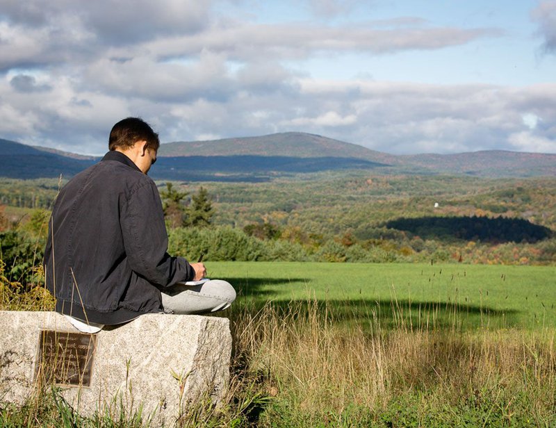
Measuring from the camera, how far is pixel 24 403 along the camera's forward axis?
5184 mm

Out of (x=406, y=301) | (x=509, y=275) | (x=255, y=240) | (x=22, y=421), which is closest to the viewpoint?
(x=22, y=421)

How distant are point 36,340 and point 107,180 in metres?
1.34

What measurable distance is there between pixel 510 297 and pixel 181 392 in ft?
44.8

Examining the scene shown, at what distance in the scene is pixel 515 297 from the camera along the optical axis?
54.2 ft

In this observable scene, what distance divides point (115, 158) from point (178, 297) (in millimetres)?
1090

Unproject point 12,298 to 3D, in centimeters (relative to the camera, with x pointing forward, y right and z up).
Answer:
(816, -302, -96)

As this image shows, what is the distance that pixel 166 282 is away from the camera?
4863 millimetres

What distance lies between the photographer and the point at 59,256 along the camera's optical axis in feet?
16.1

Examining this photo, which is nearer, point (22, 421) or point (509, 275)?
point (22, 421)

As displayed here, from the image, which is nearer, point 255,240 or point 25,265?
point 25,265

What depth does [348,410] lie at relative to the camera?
5.32 metres

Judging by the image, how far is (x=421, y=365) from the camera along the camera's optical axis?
6.70 m

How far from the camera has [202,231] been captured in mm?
36531

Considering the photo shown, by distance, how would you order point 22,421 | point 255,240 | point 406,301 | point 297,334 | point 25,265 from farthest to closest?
1. point 255,240
2. point 406,301
3. point 25,265
4. point 297,334
5. point 22,421

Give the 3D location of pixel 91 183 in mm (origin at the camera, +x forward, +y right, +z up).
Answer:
(4855, -1261, 204)

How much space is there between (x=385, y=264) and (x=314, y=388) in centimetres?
2773

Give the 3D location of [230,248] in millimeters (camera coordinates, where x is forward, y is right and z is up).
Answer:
(36031, -2388, -1726)

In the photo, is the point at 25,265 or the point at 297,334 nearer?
the point at 297,334

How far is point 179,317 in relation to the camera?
4801 millimetres

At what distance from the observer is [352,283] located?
20297 millimetres

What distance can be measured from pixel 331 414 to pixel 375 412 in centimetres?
33

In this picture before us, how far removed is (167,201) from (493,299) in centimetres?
4549
